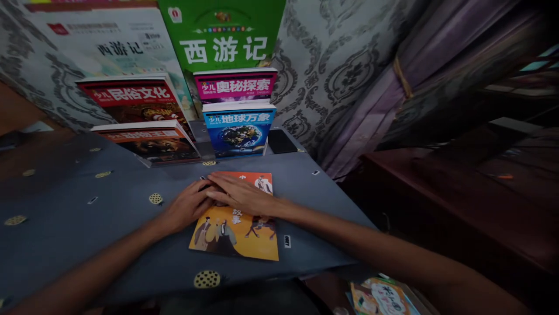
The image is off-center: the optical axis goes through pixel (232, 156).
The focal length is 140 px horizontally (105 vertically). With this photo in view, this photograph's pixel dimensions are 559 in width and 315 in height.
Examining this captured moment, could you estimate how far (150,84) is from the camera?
233mm

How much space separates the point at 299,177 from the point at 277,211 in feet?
0.564

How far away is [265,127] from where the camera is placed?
32.4cm

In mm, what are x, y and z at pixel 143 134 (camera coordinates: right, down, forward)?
(-176, -59, 273)

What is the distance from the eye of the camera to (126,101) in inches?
10.47

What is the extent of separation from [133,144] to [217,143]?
0.627 feet

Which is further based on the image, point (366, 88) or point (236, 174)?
point (366, 88)

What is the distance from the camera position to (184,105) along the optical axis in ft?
1.089

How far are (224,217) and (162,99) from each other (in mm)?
329

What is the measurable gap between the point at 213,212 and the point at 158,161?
0.883 feet

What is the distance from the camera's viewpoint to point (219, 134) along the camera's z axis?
332 millimetres

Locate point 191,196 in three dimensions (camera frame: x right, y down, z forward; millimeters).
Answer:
(-81, 100, 267)

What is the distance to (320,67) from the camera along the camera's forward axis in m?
0.538

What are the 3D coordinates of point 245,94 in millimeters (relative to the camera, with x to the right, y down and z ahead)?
(25, -169, 281)

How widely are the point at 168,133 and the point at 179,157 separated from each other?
15.7 centimetres

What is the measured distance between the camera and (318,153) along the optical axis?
1007 millimetres

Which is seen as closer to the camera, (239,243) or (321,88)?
(239,243)

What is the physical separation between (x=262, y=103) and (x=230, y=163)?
0.224 meters

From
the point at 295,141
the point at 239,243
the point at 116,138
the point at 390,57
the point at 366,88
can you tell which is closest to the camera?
the point at 239,243

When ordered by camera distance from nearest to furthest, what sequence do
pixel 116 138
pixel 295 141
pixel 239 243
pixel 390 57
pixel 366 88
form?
pixel 239 243
pixel 116 138
pixel 295 141
pixel 390 57
pixel 366 88

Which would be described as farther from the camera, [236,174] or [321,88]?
[321,88]

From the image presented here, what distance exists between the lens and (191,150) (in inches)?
14.92

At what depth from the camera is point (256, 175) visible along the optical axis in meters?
0.350
